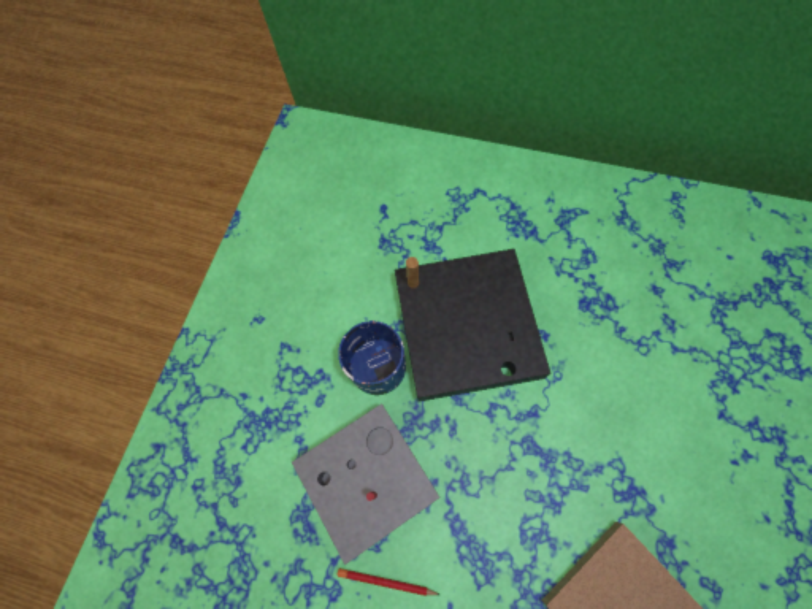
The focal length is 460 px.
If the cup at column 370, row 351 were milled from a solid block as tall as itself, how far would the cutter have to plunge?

about 0.06 m

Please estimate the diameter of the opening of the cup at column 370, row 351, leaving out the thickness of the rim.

about 0.06 m

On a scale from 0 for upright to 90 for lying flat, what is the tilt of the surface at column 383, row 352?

about 90 deg

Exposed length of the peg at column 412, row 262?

about 0.05 m

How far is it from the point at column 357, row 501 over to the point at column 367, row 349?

about 0.17 m

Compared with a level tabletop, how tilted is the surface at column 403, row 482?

about 0 deg

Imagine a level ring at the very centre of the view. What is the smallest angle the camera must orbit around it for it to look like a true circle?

about 21 deg

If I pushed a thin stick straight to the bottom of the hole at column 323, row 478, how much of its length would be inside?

about 0.03 m

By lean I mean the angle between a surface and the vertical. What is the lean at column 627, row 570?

about 90 deg

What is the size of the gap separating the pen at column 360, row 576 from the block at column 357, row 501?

about 0.01 m

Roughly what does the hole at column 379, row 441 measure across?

about 0.03 m

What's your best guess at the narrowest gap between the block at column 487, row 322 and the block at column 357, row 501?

about 0.03 m

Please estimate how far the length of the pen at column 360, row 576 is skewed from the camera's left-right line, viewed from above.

about 10 deg

